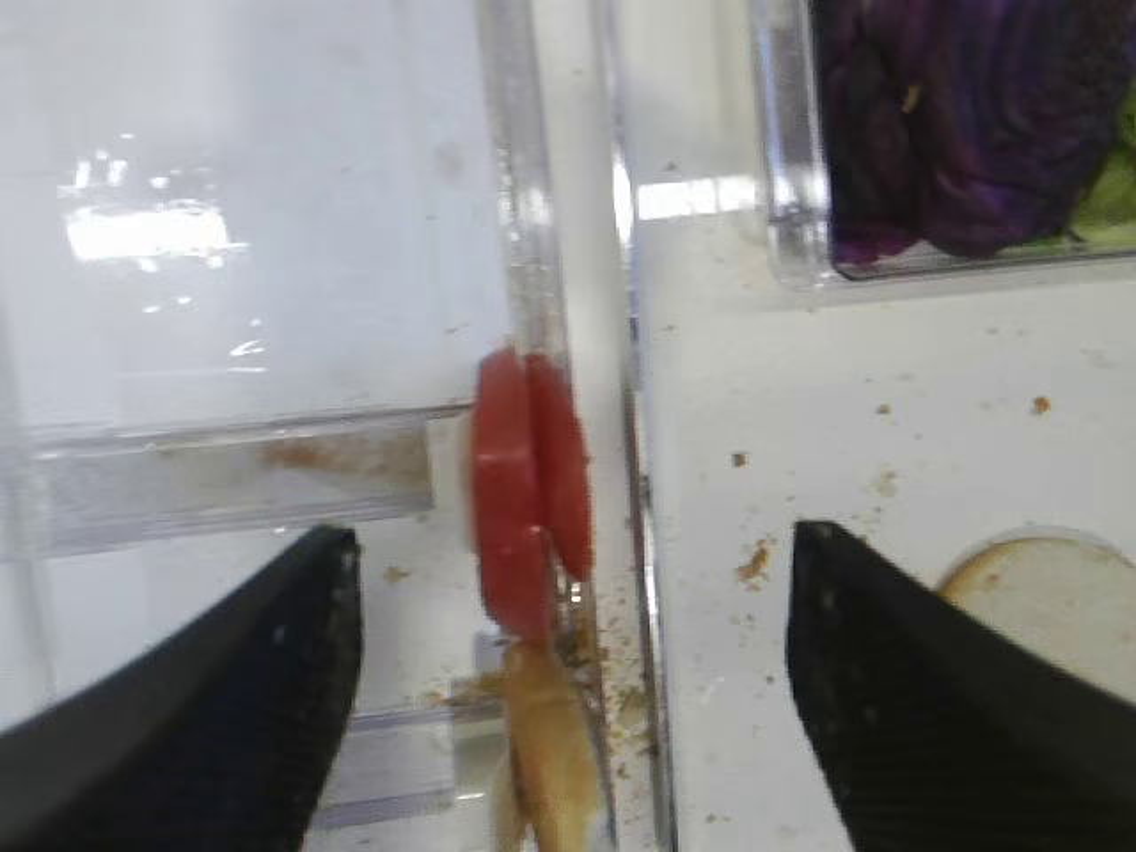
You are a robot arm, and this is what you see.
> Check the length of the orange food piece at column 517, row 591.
about 7.9 cm
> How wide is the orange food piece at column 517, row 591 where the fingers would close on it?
about 1.7 cm
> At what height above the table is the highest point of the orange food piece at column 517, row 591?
about 7.0 cm
